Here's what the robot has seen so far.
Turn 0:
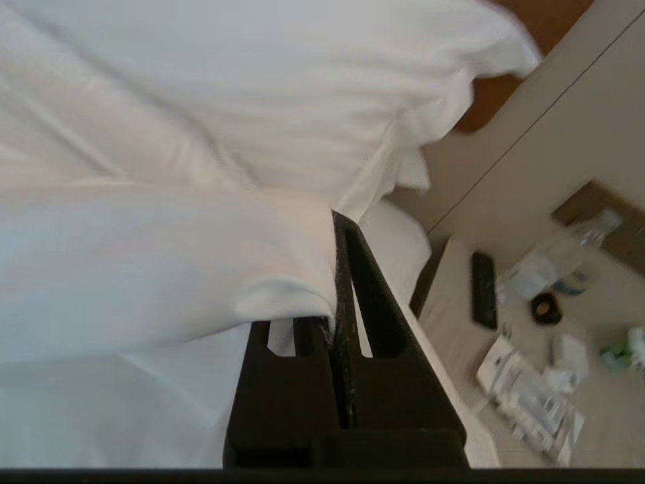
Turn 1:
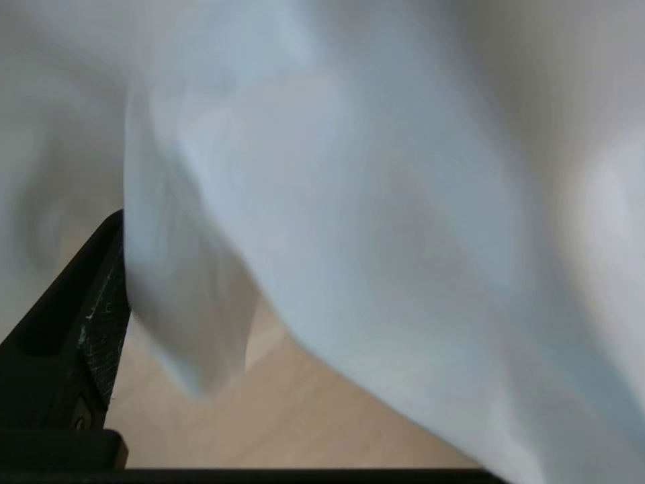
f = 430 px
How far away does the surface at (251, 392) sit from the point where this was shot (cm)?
approximately 72 cm
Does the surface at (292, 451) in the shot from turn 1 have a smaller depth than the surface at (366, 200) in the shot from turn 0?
nope
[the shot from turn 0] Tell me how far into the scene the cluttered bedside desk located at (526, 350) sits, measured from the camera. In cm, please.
approximately 80 cm
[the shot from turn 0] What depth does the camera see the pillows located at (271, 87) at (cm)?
approximately 51 cm
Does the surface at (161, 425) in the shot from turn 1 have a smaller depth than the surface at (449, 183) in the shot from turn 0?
yep
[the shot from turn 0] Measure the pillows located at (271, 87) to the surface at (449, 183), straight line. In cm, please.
approximately 45 cm
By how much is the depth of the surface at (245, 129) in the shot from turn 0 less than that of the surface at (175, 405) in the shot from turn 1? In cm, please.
16 cm
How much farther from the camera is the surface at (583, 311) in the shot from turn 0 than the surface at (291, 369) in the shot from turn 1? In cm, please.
15 cm
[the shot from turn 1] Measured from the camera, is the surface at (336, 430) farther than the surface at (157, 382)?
yep
